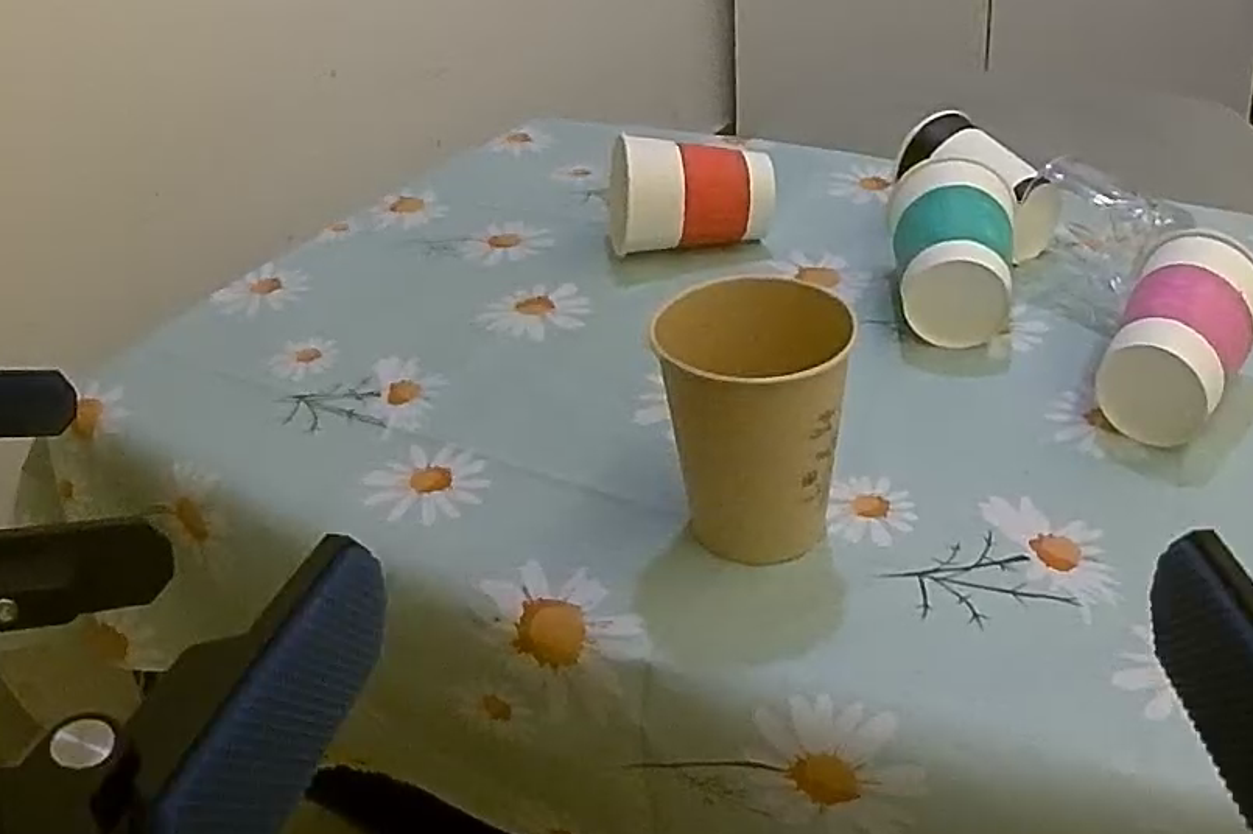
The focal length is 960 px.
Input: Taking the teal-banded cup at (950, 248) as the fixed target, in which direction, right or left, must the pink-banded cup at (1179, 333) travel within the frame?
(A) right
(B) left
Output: (B) left
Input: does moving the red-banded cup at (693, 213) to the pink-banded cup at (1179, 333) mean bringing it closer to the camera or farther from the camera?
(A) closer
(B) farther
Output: (A) closer
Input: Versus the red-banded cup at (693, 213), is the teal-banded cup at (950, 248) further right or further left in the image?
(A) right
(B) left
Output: (A) right
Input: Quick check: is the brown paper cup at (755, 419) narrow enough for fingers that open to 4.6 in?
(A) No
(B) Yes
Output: (B) Yes
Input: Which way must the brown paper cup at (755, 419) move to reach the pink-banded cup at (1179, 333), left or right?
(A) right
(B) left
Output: (A) right
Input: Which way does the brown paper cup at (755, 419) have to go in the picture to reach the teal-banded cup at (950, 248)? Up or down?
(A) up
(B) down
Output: (A) up
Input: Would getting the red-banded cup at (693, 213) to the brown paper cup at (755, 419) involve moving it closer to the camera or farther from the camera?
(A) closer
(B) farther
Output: (A) closer
